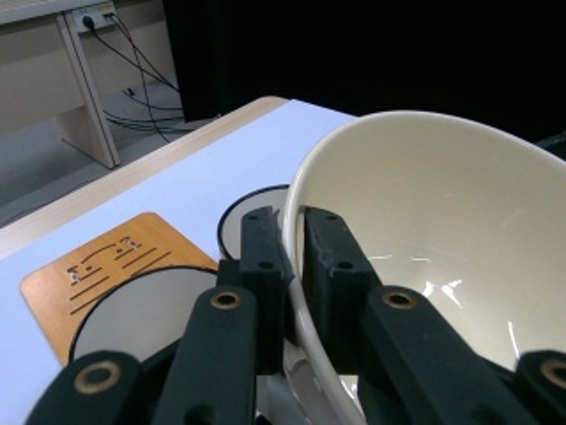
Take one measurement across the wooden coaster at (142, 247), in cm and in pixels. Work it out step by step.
Physical span ≈ 13.9 cm
Opposite edges: (39, 324), (181, 234)
Span in the image = √((181 − 39)² + (324 − 234)²) = 168 px
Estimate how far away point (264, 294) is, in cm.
7.5
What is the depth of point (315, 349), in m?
0.07
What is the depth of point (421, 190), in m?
0.14
